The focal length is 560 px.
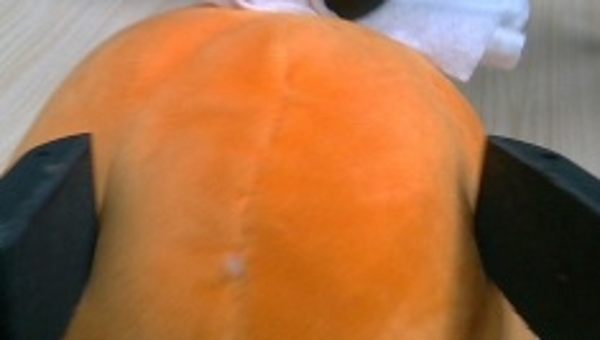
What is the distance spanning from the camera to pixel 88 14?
26.4 cm

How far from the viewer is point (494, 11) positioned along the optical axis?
0.481 feet

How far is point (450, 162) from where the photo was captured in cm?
10.2

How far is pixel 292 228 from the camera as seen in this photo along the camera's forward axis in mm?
84

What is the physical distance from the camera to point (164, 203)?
0.280ft

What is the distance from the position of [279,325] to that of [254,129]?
0.102 ft

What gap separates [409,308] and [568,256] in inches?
0.87

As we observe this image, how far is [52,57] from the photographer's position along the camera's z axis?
0.791 feet

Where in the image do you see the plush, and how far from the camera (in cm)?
(271, 144), 9.0 cm

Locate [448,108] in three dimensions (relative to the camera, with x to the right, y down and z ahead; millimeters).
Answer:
(28, -12, 112)

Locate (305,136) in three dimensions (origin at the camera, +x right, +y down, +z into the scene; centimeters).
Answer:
(0.1, -0.6, 9.2)

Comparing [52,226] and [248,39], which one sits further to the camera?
[248,39]

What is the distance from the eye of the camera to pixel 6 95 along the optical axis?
0.222 meters

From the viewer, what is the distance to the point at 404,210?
0.300ft

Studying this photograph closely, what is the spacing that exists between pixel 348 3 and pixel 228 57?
4.9cm

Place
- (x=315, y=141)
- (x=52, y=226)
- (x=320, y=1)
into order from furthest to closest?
(x=320, y=1), (x=315, y=141), (x=52, y=226)

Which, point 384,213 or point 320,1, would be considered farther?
point 320,1

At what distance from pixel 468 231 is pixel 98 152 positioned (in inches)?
2.58
